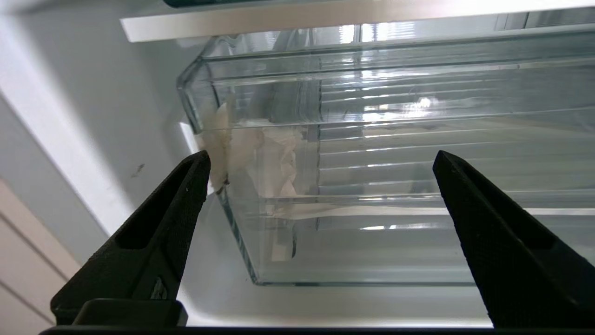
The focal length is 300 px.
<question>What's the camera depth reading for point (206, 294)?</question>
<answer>0.204 m.</answer>
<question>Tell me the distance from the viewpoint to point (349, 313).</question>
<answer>0.185 m.</answer>
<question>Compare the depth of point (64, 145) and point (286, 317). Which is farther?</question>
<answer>Point (286, 317).</answer>
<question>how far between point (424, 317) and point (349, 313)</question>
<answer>0.044 m.</answer>
